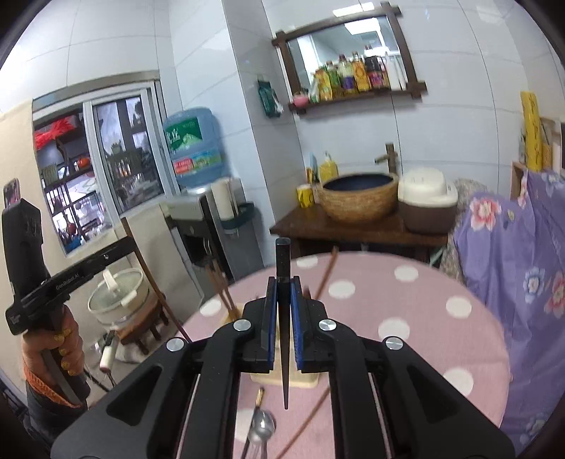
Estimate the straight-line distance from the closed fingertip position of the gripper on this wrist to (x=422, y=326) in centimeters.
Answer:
41.0

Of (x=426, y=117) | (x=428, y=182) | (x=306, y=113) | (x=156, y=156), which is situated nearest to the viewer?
(x=428, y=182)

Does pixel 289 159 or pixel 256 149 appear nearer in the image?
pixel 256 149

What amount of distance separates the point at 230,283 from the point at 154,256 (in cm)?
44.6

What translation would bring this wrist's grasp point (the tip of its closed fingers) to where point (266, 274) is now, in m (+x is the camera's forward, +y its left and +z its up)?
(0.564, 0.057, -0.114)

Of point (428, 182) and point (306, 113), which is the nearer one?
point (428, 182)

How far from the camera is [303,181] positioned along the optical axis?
1303mm

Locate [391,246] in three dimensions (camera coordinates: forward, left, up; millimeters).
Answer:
(776, -426, -71)

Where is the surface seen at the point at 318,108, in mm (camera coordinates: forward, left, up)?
(1094, -202, 679)

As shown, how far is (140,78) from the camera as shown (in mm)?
804

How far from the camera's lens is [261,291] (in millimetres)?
611

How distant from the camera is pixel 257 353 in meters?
0.07

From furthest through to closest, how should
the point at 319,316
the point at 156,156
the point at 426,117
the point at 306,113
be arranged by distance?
the point at 306,113 → the point at 156,156 → the point at 426,117 → the point at 319,316

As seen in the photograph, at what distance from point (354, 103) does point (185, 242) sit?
1.19 m

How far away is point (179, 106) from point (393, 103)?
1.22m

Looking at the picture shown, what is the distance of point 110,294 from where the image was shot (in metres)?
0.59

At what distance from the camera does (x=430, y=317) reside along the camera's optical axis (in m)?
0.37

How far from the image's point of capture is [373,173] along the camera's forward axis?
1.00m

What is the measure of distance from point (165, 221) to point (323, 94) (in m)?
1.09

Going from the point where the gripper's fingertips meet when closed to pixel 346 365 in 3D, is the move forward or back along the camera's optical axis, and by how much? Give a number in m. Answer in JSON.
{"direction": "back", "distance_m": 0.073}

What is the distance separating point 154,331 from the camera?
59.0cm

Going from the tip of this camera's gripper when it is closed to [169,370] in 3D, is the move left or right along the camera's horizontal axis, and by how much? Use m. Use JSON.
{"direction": "left", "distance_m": 0.036}

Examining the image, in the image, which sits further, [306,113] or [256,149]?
[306,113]

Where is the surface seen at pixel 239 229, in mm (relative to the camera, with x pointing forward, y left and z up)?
(1110, 225, -8)

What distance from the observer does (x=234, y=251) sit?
109.3cm

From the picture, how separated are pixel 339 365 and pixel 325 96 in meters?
1.17

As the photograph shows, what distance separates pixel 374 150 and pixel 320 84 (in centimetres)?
45.7
